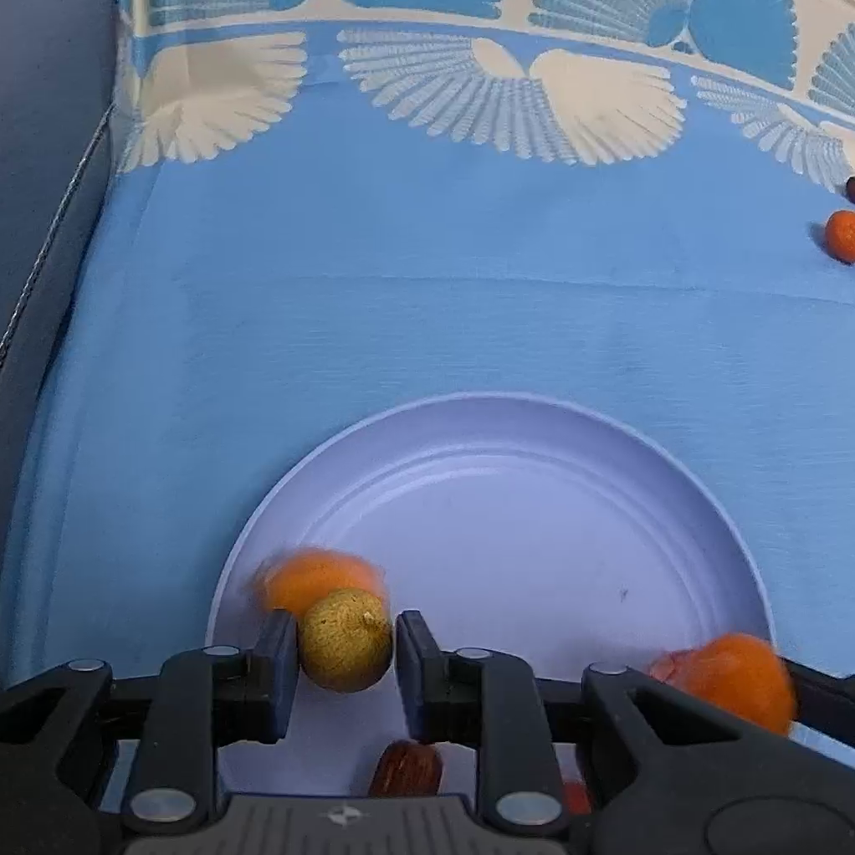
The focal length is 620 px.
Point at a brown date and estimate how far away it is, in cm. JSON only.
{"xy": [407, 769], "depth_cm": 17.7}
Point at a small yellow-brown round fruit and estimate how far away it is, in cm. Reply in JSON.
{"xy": [348, 641], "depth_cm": 16.1}
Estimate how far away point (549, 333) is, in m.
0.285
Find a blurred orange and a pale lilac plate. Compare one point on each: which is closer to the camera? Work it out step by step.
Blurred orange: pixel (319, 576), depth ≈ 18.6 cm
Pale lilac plate: pixel (536, 518), depth ≈ 22.9 cm
Depths: 18.6 < 22.9
Closer to the camera: blurred orange
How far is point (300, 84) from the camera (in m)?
0.395
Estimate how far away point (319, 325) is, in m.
0.290
